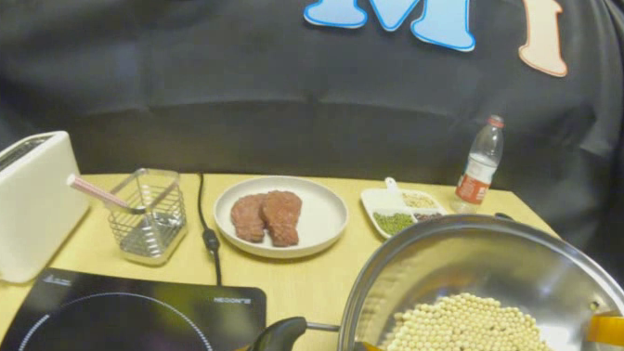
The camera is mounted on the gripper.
### What's the depth to the spot at pixel column 457, row 139, in inches?
The image puts the spot at pixel column 457, row 139 at a depth of 25.4 inches.

### What is the depth value of the spot at pixel column 453, row 271, in inches?
The estimated depth of the spot at pixel column 453, row 271 from the camera is 9.0 inches.

### the spot at pixel column 418, row 133 further from lens than the spot at pixel column 259, row 227
Answer yes or no.
Yes.

### Quick one: depth of the spot at pixel column 419, row 113, in inches?
The camera depth at the spot at pixel column 419, row 113 is 24.3 inches.

### Could you estimate how far the spot at pixel column 266, row 104 is from the camera, in inches?
The distance from the camera to the spot at pixel column 266, row 104 is 23.4 inches.

### If I'm looking through this camera, how far away is the spot at pixel column 433, row 84, in inches?
The spot at pixel column 433, row 84 has a depth from the camera of 23.0 inches.

